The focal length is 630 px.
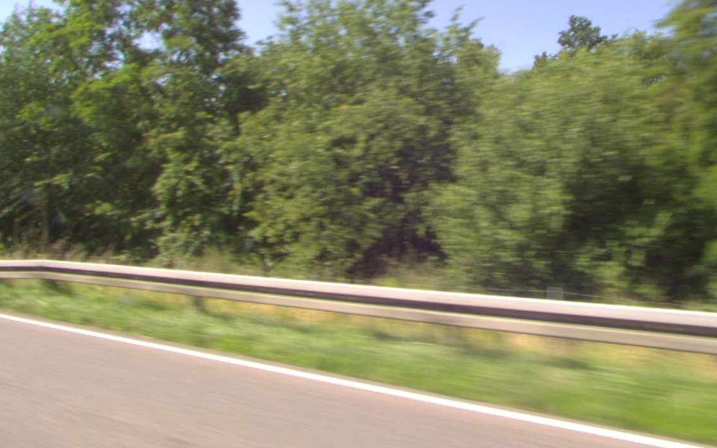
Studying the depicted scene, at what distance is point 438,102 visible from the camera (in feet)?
72.8

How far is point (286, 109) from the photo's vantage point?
72.6 feet

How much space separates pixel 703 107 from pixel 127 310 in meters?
14.4

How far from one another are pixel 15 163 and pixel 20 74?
3.99 meters

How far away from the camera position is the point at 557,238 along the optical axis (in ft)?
45.7

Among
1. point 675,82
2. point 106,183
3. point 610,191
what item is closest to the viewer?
point 610,191

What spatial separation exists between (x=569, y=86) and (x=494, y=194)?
122 inches

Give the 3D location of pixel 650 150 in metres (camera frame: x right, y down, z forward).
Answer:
(7.97, -1.92, 16.18)

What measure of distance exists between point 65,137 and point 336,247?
1110 cm

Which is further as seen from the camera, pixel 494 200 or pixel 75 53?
pixel 75 53

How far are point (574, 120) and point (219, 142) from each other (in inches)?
514

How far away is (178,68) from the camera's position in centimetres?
2738

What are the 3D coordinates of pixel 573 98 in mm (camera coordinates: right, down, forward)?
(5091, -2859, 14257)

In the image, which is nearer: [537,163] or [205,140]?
[537,163]

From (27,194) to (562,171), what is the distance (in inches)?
759

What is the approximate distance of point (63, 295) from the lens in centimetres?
1083

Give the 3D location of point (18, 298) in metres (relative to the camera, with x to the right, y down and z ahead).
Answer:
(-5.43, 1.15, 11.02)

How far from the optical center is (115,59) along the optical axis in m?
28.9

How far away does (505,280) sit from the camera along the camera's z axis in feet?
54.3

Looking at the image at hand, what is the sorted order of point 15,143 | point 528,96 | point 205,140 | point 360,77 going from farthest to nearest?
point 15,143 → point 205,140 → point 360,77 → point 528,96

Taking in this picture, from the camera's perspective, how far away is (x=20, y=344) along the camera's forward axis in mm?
7797

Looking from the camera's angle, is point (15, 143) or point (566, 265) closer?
point (566, 265)

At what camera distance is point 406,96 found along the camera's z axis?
859 inches
